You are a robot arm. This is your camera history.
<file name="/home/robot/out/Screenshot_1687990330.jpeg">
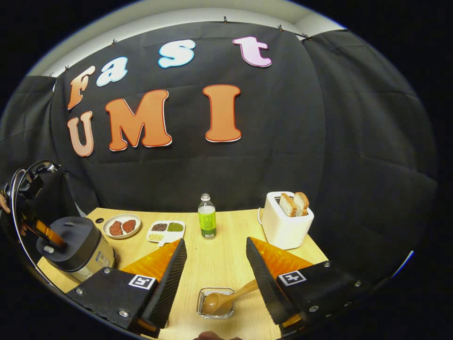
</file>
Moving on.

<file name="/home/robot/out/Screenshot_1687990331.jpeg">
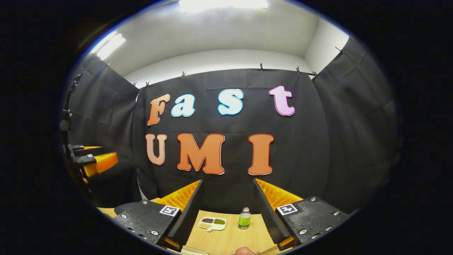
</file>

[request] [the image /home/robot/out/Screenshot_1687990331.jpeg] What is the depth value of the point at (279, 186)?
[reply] 60.3 centimeters
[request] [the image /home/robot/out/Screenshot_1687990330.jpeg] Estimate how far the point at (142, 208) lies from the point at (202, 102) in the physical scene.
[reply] 71.7 centimeters
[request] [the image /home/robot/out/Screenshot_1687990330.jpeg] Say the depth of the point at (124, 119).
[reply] 58.0 centimeters
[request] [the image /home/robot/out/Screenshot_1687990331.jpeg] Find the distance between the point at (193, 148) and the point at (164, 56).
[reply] 231.3 centimeters
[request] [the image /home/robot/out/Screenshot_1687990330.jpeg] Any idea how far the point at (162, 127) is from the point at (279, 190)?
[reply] 67.5 centimeters
